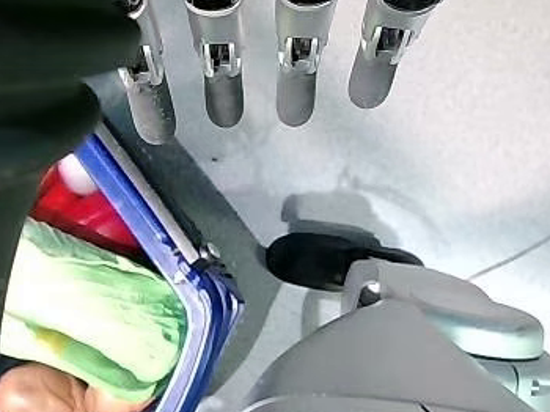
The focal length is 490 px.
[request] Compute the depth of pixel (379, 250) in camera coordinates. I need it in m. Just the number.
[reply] 0.647
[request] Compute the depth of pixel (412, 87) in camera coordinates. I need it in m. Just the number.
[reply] 0.661
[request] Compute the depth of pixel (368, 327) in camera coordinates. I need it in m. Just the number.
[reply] 0.207
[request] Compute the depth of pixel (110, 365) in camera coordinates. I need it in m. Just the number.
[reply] 0.410
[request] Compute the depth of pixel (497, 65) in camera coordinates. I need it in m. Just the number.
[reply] 0.648
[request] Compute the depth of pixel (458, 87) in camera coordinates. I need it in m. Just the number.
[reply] 0.652
